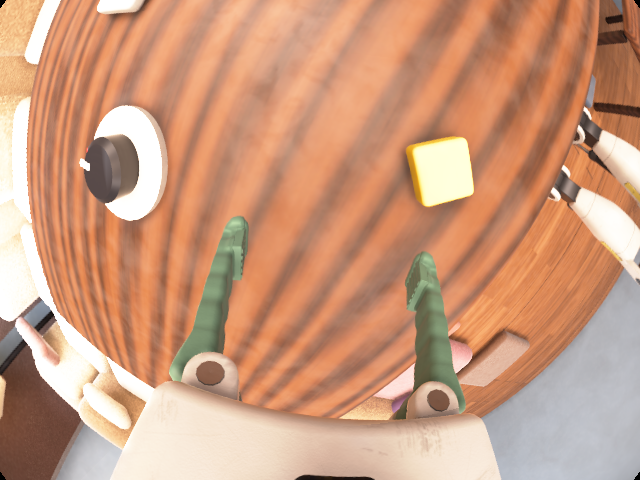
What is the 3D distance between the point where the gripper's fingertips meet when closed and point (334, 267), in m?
0.059

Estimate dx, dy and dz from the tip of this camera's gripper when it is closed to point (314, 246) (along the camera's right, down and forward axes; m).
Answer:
(-0.013, -0.003, 0.048)

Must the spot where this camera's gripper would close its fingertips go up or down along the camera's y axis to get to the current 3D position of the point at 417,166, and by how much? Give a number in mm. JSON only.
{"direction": "up", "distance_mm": 65}

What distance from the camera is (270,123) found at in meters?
0.179

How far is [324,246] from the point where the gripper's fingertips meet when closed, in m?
0.047

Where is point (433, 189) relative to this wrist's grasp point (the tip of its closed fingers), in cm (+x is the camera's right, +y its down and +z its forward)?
(8.0, -4.9, -0.8)

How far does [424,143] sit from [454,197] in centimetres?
5.0

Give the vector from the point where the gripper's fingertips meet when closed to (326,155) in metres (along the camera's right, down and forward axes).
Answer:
(-0.003, -0.079, 0.012)

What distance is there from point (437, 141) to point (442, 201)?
48 millimetres

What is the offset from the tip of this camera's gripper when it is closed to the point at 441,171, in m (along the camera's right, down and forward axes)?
(0.085, -0.062, -0.014)

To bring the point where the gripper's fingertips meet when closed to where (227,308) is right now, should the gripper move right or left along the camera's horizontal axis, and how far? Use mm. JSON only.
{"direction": "left", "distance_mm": 54}

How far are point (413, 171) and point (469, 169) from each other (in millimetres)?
48

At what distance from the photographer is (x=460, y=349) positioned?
4.000 feet

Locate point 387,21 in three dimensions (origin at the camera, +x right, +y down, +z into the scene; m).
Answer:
(0.056, -0.181, 0.132)

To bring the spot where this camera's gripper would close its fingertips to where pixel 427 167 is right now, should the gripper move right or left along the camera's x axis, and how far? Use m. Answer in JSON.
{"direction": "right", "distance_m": 0.073}

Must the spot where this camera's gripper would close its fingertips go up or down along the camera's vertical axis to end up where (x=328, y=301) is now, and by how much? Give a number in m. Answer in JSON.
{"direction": "down", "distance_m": 0.057}

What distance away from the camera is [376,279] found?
236 millimetres

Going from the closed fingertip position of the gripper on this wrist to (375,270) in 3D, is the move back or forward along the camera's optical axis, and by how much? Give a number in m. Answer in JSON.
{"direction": "forward", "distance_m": 0.055}

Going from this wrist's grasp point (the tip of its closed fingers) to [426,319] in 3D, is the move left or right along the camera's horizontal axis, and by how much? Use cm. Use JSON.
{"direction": "right", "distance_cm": 4.8}

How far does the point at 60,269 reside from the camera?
0.289m
